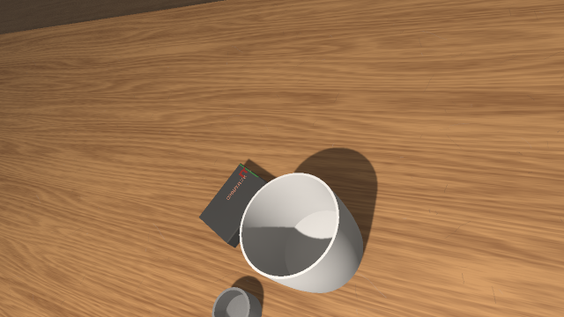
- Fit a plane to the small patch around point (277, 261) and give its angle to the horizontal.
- roughly 83°
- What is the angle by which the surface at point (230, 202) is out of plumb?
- roughly 90°
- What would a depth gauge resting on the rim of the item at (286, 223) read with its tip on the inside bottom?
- roughly 5.4 cm
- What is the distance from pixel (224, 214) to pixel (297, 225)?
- roughly 6.3 cm
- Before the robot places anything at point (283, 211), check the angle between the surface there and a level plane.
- roughly 85°
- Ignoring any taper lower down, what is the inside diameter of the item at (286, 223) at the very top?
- roughly 6.5 cm
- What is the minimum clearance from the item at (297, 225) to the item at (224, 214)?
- roughly 3.1 cm
